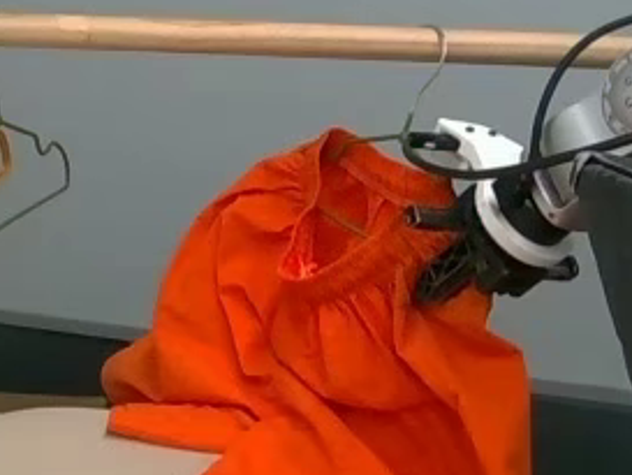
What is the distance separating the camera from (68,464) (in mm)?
661

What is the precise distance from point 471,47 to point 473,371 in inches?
8.35

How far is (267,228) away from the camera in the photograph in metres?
0.724

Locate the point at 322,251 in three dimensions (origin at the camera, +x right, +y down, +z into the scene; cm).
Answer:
(0.3, 1.0, 71.2)

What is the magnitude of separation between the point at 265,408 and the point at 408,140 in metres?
0.245

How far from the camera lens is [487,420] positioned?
0.603 m

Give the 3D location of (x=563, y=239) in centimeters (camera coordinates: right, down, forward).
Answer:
(13.9, 0.0, 54.8)

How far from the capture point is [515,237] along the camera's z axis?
548 millimetres

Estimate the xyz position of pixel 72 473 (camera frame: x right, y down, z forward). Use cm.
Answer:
(-17.4, 16.8, 65.2)

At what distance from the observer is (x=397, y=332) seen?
25.25 inches

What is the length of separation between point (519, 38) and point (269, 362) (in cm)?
30.4

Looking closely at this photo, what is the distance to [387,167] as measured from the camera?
2.196 ft

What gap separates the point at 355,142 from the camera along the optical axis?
687 millimetres

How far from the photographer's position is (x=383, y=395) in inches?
26.06

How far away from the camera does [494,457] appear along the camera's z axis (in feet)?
1.933
